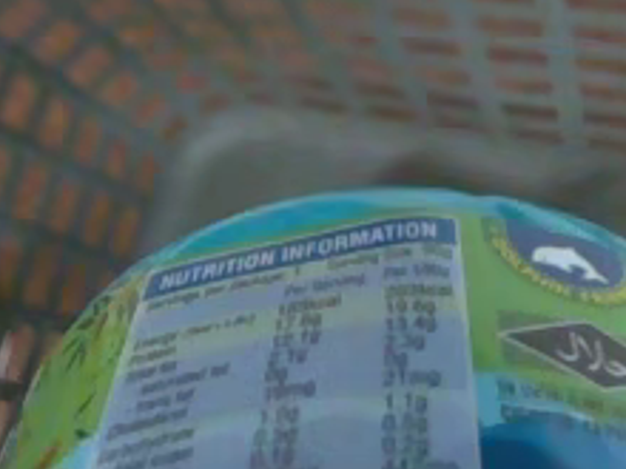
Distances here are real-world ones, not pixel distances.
A straight line from the spot at 402,32 to the spot at 263,285 would be 31 cm long.
Checking the spot at 263,285 against the spot at 362,78, the farther from the camera turns out to be the spot at 362,78.
Measured from the camera, the spot at 402,32 is 37 cm away.
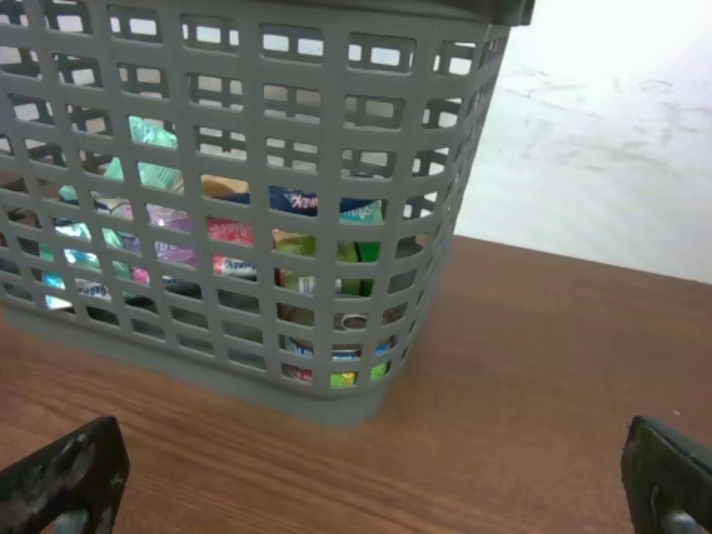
A straight line from the spot at 312,180 to the spot at 232,301 would be 11 cm long.
Checking the spot at 404,232 against the spot at 42,235, the farther from the camera turns out to be the spot at 42,235.
Measured from the camera, the spot at 312,180 is 22 cm away.
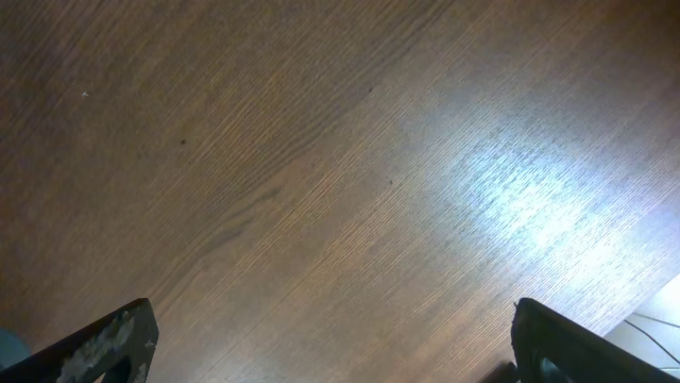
A straight line from the spot at 650,243 to the spot at 342,244 would be 32 cm long.
Checking the spot at 650,243 against the spot at 210,120, the farther from the camera turns out to be the spot at 650,243.
Measured from the camera, the spot at 670,97 is 31 cm away.
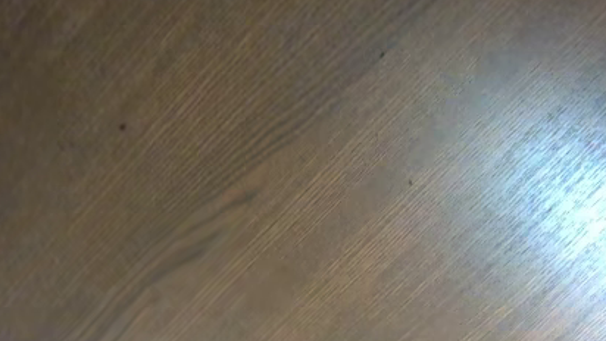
A straight line from the spot at 378,102 to the spot at 158,140 would be 13 cm long.
Measured from the camera, the spot at 158,140 is 29 cm away.
